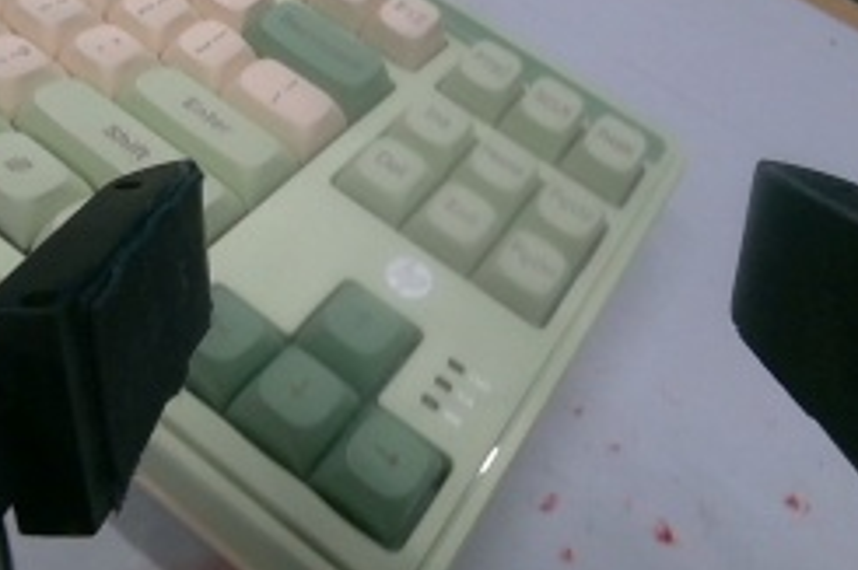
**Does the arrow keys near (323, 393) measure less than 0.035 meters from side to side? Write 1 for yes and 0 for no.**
1

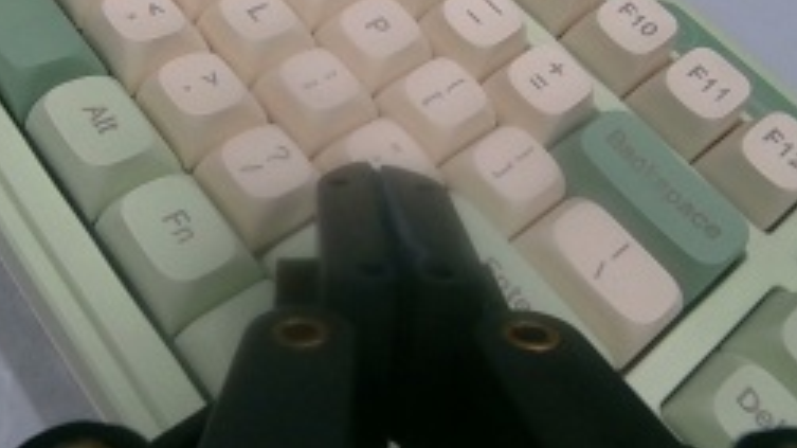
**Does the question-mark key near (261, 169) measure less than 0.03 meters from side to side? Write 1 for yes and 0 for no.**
1

